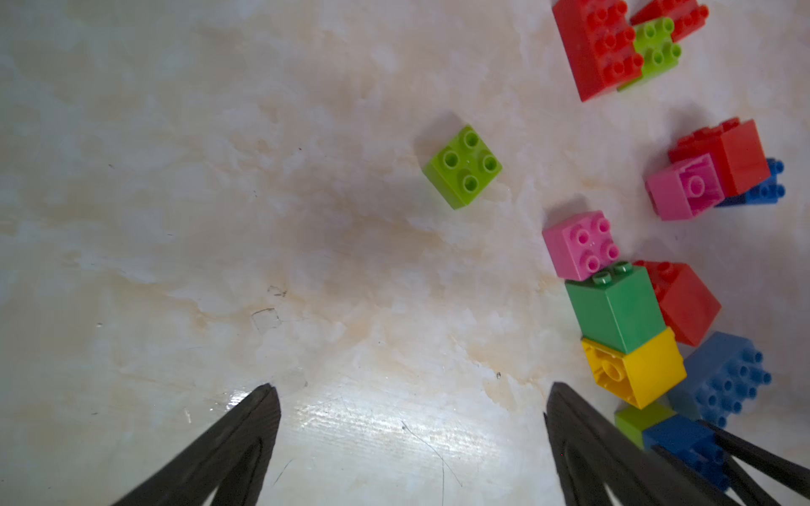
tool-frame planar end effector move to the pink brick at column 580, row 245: right by 10 cm / up by 1 cm
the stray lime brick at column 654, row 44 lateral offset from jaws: right by 16 cm
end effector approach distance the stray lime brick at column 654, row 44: 16 cm
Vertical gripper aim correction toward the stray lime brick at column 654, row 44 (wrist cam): up
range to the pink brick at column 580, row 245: 17 cm
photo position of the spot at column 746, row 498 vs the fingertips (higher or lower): lower
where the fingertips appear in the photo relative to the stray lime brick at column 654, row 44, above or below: below
